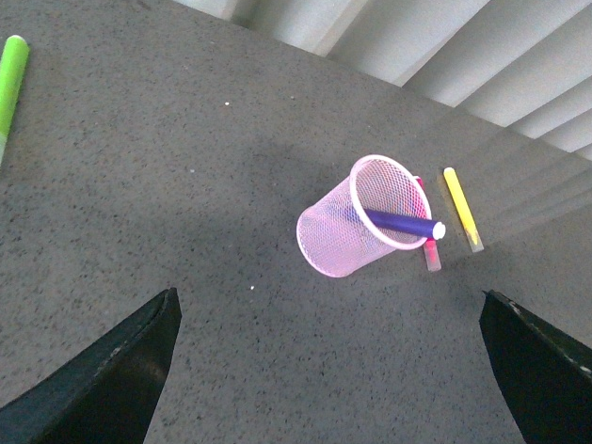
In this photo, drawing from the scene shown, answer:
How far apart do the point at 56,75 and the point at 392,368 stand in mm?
396

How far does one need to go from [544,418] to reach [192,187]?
30.0cm

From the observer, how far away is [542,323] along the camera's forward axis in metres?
0.086

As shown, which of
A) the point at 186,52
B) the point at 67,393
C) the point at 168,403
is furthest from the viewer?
the point at 186,52

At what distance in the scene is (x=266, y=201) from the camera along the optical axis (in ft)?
1.211

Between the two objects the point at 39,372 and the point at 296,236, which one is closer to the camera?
the point at 39,372

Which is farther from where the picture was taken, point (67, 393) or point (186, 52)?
point (186, 52)

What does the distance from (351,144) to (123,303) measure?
333mm

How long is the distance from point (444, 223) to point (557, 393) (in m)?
0.463

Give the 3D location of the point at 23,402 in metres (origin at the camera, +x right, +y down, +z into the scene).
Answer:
(-0.045, 0.029, 0.060)

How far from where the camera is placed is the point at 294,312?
0.330m

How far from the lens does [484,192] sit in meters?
0.609

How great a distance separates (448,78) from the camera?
637 mm

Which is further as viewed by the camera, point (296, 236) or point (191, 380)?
point (296, 236)

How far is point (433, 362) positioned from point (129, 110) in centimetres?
38.6

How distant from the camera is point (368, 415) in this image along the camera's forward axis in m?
0.324

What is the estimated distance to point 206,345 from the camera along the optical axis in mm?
279

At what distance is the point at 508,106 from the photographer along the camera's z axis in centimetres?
72.9

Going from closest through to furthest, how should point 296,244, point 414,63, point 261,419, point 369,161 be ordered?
point 261,419 → point 369,161 → point 296,244 → point 414,63

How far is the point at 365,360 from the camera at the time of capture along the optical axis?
1.138 ft

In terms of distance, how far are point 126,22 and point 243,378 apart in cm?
35.8

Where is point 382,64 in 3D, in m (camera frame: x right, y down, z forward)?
(0.133, -0.242, 0.579)

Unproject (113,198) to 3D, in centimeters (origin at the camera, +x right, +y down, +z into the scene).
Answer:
(-14.2, -1.8, 29.1)
